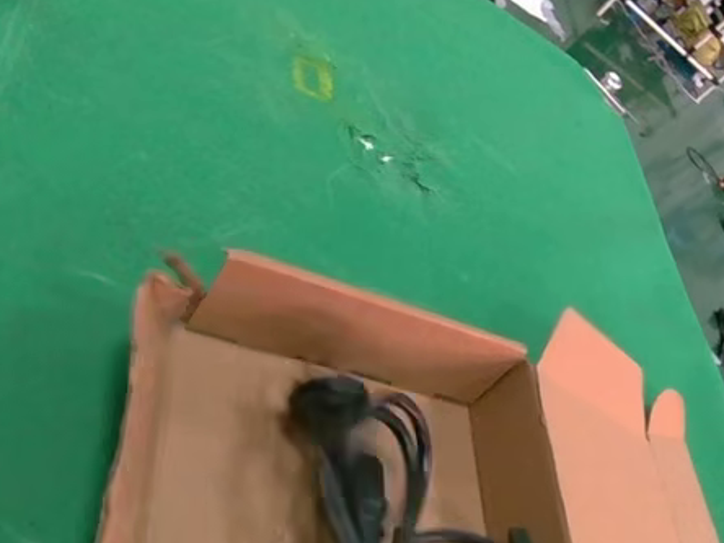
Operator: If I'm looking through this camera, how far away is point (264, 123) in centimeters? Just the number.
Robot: 41.5
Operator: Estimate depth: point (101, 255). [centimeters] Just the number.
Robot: 30.2
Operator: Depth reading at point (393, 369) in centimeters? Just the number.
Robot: 34.0
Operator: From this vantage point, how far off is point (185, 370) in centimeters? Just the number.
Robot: 28.9
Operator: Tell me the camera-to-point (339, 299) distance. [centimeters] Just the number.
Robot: 29.5
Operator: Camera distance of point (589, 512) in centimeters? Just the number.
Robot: 31.7
